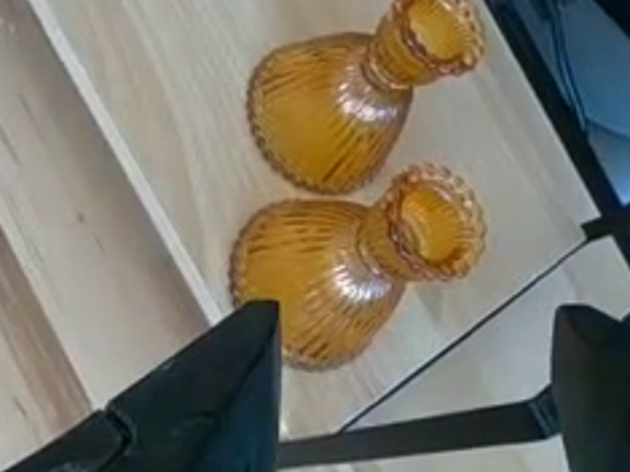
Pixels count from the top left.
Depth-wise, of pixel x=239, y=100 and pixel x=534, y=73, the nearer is pixel x=239, y=100.
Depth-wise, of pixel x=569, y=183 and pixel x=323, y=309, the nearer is pixel x=323, y=309.
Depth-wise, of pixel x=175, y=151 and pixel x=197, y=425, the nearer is pixel x=197, y=425.
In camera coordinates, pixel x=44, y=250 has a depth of 354 millimetres.
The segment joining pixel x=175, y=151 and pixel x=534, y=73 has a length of 270 millimetres.
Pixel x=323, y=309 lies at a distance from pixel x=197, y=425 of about 251 millimetres.
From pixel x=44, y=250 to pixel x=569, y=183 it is 308 millimetres.
